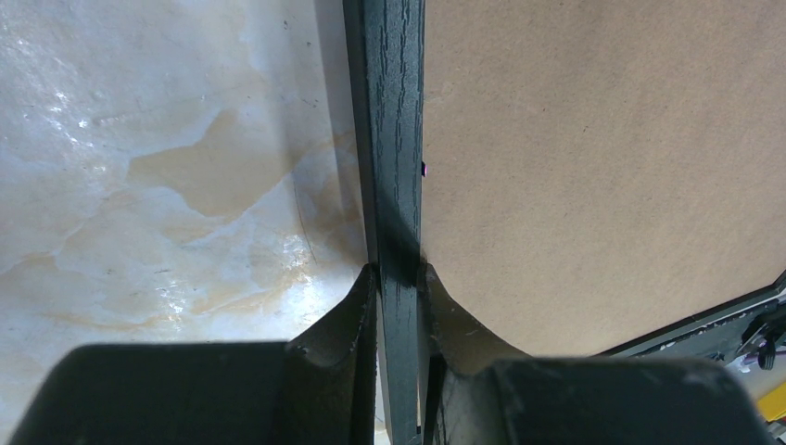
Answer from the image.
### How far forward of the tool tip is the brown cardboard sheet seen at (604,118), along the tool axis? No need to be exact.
4 centimetres forward.

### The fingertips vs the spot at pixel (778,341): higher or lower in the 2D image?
Higher.

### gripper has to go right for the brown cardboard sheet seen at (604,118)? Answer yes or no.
yes

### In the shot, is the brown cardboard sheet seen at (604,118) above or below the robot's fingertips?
Above.

